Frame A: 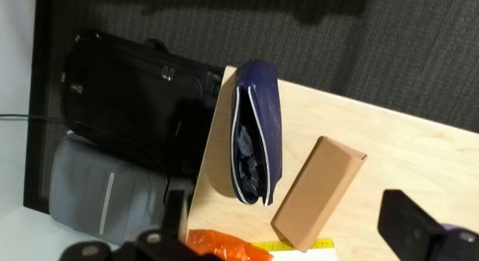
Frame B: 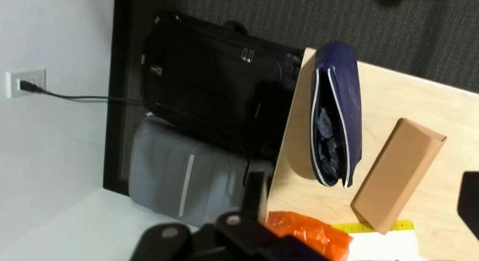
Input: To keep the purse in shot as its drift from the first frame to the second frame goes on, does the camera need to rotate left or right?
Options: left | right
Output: right
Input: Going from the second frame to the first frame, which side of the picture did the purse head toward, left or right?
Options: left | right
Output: left
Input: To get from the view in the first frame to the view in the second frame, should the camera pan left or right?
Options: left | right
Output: left
